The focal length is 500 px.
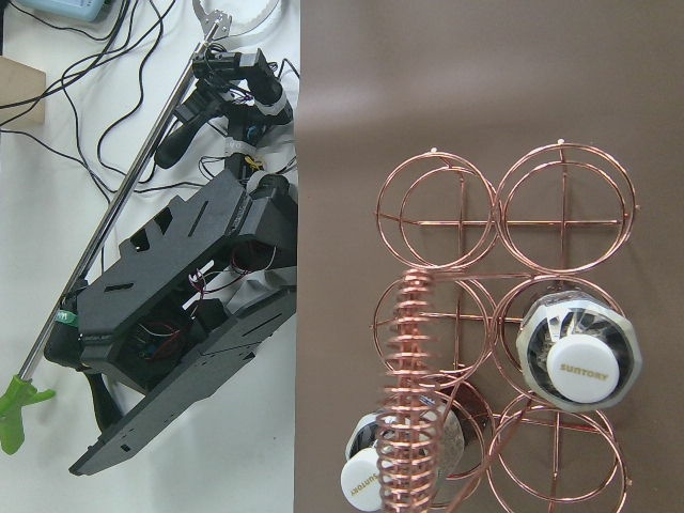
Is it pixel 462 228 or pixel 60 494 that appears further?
pixel 60 494

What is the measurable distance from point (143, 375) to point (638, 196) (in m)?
0.534

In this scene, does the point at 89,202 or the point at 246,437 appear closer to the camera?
the point at 246,437

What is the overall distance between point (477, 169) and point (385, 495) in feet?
0.990

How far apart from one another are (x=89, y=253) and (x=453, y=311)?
0.546 meters

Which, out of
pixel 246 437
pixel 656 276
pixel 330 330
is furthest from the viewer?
pixel 246 437

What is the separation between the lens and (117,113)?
79.6 cm

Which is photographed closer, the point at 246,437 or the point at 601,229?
the point at 601,229

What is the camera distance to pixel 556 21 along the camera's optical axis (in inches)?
17.35

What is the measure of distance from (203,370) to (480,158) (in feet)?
1.248

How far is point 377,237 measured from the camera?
50.2cm

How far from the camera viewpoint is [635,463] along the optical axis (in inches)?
16.04

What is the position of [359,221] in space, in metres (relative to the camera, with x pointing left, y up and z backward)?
(-0.017, 0.039, -0.510)

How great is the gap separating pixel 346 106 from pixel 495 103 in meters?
0.150

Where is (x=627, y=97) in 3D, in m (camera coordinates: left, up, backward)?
(-0.240, 0.136, -0.417)

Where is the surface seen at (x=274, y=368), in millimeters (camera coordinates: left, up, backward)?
(91, -144, -658)

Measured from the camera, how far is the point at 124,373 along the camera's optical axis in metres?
0.539

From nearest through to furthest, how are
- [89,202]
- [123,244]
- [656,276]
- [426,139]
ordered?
[656,276], [426,139], [123,244], [89,202]

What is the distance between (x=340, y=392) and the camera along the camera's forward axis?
51.3cm

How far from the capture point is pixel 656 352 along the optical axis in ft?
1.326

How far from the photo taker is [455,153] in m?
0.473

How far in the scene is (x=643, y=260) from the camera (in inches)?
16.12

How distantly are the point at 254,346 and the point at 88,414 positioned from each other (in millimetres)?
382
